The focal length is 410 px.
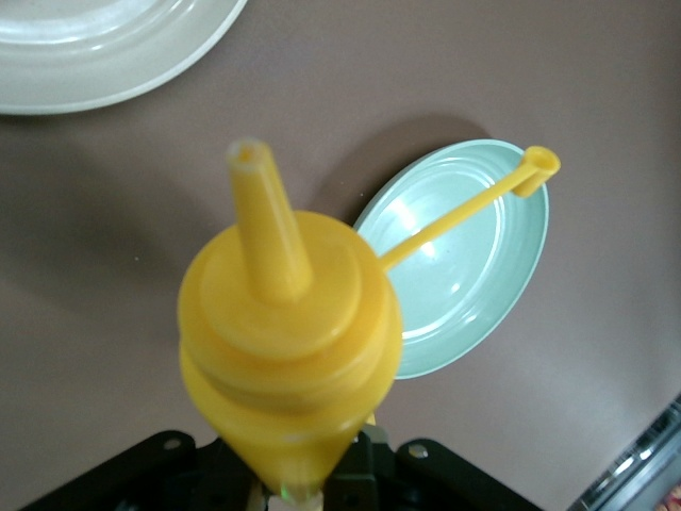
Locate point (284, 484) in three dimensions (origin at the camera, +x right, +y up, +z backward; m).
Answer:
(-0.014, -0.056, -0.100)

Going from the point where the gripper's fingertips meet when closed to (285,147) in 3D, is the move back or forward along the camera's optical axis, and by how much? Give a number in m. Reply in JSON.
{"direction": "forward", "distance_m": 0.071}

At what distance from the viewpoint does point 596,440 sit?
80.9 cm

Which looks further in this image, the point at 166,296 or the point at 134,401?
the point at 134,401

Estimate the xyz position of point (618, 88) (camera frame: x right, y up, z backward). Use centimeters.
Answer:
(24.1, 14.8, -35.7)

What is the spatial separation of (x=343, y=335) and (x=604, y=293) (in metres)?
0.553

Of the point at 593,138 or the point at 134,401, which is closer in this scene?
the point at 134,401

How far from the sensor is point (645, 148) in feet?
1.376

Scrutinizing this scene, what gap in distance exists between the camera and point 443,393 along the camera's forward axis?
1.444ft

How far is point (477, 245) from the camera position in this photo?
0.347 metres

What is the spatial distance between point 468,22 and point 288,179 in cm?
15.0

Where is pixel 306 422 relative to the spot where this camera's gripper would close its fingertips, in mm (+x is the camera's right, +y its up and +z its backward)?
(3, 25, 77)

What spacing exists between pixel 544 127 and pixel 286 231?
31.9 centimetres

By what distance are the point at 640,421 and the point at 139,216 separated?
1.107m

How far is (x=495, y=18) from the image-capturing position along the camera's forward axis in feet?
0.867

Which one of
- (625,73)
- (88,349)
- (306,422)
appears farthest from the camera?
(625,73)

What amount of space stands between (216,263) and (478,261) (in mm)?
303

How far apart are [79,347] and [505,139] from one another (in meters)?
0.320

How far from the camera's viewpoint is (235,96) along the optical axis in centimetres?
21.0

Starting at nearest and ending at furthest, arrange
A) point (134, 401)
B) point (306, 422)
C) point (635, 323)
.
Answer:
point (306, 422) → point (134, 401) → point (635, 323)

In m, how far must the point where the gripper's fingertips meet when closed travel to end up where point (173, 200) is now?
0.131

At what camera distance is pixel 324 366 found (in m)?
0.083

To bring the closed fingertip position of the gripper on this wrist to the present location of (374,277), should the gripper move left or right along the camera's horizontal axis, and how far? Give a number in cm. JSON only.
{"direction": "right", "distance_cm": 1.8}

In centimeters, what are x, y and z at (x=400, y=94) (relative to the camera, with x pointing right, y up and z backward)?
(3.5, 10.1, -25.4)

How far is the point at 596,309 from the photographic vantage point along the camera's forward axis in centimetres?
53.3

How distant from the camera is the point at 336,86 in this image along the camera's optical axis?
233 mm
